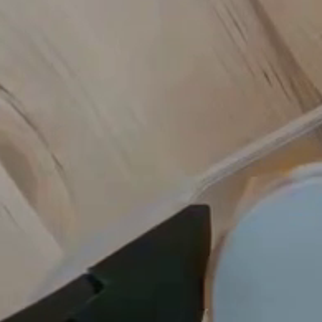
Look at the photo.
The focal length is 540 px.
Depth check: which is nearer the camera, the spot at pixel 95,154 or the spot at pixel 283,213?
The spot at pixel 283,213.

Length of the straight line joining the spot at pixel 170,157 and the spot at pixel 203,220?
2.7 in.

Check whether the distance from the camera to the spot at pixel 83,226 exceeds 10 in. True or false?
False.

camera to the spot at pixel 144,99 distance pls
6.5 in.

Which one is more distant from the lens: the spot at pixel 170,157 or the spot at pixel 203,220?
The spot at pixel 170,157.

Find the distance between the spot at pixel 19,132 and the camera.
6.9 in.

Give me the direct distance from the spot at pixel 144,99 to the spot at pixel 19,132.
1.5 in.

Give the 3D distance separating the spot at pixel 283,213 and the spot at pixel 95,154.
3.9 in.

